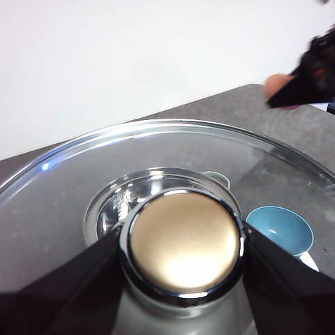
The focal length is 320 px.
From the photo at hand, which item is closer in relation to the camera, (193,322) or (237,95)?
(193,322)

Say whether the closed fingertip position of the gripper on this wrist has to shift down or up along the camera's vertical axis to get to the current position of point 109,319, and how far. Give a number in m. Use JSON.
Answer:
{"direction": "down", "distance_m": 0.022}

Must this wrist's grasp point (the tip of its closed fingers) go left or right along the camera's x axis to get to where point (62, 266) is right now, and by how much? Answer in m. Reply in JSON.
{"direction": "left", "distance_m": 0.037}

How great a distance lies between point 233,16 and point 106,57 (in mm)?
463

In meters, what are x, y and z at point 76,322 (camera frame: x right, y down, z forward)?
(-0.023, 0.039, 0.081)

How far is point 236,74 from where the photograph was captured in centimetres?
119.9

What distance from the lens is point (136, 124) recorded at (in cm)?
23.9

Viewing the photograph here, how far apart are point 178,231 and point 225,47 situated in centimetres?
110.1

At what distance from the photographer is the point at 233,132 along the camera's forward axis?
0.242m

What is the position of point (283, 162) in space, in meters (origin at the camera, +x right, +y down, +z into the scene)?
(0.082, -0.004, 0.221)

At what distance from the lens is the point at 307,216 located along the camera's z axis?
65.7 centimetres

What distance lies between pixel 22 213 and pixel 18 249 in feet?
0.071

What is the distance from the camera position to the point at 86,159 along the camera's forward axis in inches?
9.10

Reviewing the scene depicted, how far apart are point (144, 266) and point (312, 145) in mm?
886

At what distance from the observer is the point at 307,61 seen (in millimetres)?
385

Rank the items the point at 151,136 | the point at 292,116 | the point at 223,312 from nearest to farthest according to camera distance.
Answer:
the point at 223,312 → the point at 151,136 → the point at 292,116

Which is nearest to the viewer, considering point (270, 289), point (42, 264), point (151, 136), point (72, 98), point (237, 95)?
point (270, 289)

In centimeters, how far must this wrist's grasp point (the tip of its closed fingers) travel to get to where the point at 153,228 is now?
3.0

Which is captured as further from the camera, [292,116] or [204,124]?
[292,116]

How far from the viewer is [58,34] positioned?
772 millimetres

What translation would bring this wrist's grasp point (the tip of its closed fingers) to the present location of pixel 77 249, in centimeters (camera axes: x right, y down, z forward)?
(-6.6, 2.8, 8.2)

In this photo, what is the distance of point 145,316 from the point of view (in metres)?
0.108

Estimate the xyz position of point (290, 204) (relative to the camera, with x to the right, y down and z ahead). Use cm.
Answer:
(26.9, 8.2, 68.6)

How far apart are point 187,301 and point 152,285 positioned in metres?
0.011

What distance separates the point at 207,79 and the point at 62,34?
1.715 ft

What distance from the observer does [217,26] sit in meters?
1.023

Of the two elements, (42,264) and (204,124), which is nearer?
(42,264)
